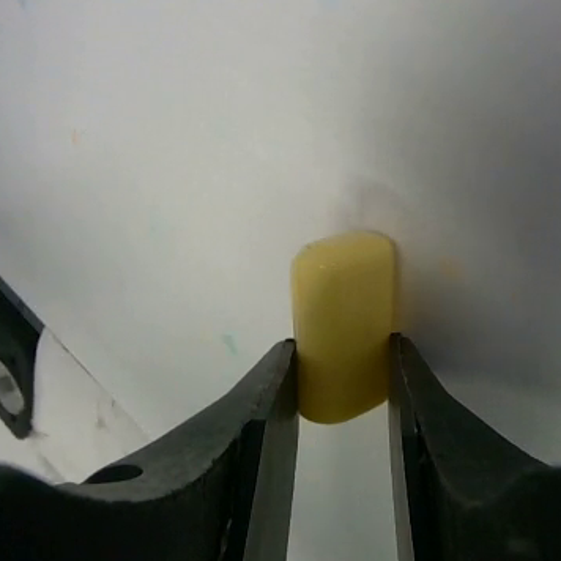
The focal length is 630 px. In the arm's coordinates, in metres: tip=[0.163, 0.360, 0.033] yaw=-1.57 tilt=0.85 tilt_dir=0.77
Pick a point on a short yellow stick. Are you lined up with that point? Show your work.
Short yellow stick: pixel (341, 319)
Spot straight below the gripper: (345, 352)
Error right in the picture ≈ 0.007 m
Error up in the picture ≈ 0.013 m
Picture right, in the arm's axes = (cos(yaw), sin(yaw)) = (cos(-1.57), sin(-1.57)) = (0.001, -1.000)
Picture up, in the arm's axes = (-sin(yaw), cos(yaw)) = (1.000, 0.001)
Move = error right · picture right + error up · picture up = 0.007 · (0.001, -1.000) + 0.013 · (1.000, 0.001) = (0.013, -0.007) m
Goal = tip + move = (0.163, 0.360) + (0.013, -0.007) = (0.176, 0.353) m
Distance to move = √(0.013² + (-0.007)²) = 0.015 m
Lined up (within 0.02 m)? 0.015 < 0.02, so yes
